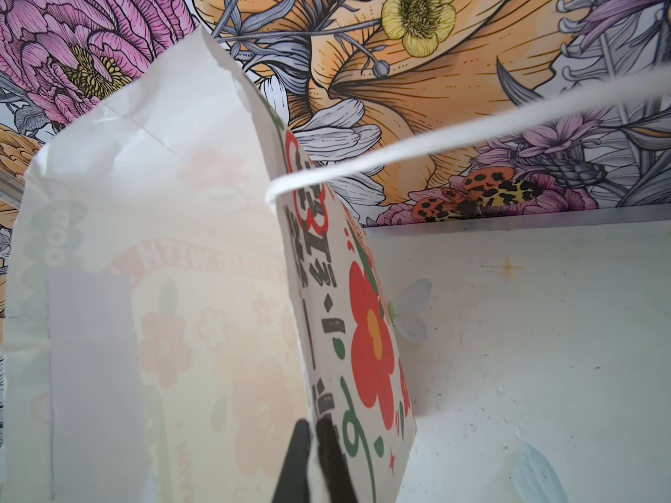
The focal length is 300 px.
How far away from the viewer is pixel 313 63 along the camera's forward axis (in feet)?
0.98

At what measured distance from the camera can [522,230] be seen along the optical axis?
0.39 metres

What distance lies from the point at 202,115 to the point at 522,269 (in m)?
0.37

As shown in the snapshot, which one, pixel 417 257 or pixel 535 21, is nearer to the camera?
pixel 535 21

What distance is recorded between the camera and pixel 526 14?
245mm

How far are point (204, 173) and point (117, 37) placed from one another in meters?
0.29

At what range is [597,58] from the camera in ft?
0.86

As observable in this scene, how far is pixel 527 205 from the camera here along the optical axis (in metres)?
0.40

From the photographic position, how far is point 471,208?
427 millimetres

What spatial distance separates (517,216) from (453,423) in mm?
260

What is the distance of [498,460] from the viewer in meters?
0.28

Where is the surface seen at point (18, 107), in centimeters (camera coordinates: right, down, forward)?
(-48.1, -20.5, 42.2)

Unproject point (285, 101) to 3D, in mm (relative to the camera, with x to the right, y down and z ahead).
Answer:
(-58, -157, 338)

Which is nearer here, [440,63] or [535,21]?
[535,21]

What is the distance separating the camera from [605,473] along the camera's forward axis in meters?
0.25

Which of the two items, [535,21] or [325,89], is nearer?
[535,21]

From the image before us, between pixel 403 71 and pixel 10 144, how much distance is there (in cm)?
68.7

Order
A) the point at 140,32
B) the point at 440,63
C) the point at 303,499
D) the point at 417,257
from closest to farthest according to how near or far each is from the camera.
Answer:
the point at 303,499
the point at 440,63
the point at 140,32
the point at 417,257

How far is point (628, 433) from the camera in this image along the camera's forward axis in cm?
26.2

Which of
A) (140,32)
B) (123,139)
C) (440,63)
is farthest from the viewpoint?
(140,32)

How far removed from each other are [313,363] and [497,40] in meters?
0.29

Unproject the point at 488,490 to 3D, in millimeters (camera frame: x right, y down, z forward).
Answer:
(139, 205, 270)

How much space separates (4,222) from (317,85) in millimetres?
779
